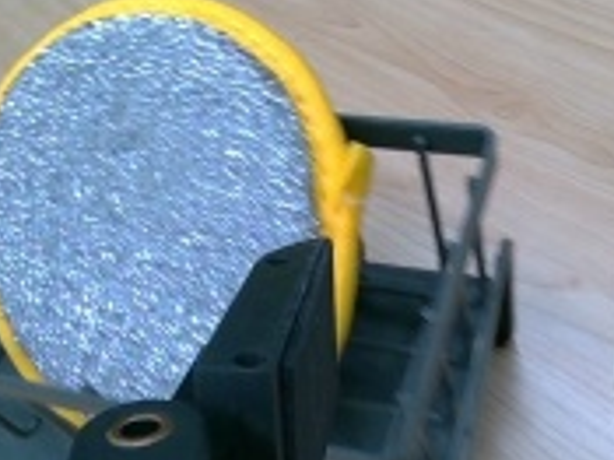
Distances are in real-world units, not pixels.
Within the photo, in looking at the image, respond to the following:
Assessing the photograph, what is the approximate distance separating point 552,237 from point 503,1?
0.504 feet

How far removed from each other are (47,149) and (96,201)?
21 millimetres

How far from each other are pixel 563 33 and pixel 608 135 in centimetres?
7.2

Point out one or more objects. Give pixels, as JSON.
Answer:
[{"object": "rack", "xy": [415, 384]}]

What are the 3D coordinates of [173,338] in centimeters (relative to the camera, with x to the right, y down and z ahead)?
(-3.3, 2.8, 20.2)

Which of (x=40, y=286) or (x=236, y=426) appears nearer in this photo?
(x=236, y=426)

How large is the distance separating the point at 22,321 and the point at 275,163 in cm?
8.7

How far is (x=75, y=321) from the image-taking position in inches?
8.43

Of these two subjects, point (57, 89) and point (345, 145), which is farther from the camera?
point (57, 89)

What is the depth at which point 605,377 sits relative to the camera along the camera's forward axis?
244 millimetres

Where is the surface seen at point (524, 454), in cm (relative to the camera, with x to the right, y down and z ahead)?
(7.0, 7.3, 23.6)

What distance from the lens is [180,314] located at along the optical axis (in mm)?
201

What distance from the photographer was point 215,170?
19.6cm

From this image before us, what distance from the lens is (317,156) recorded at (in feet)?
0.61

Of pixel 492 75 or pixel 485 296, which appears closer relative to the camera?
pixel 485 296

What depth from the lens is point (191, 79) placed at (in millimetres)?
198

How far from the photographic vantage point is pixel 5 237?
0.22 m

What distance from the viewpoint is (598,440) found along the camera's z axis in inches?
9.12
